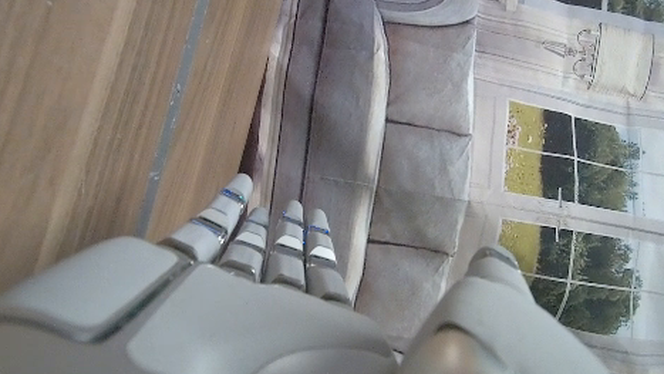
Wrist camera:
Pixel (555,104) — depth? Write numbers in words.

fifty-six centimetres

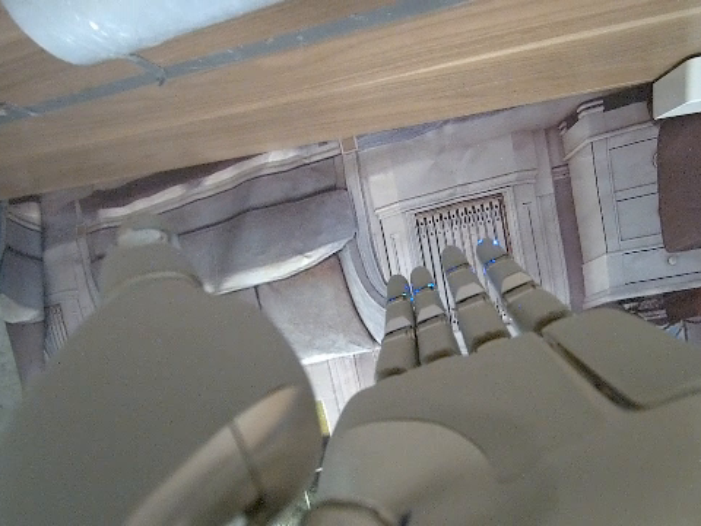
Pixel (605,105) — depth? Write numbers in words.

forty-one centimetres

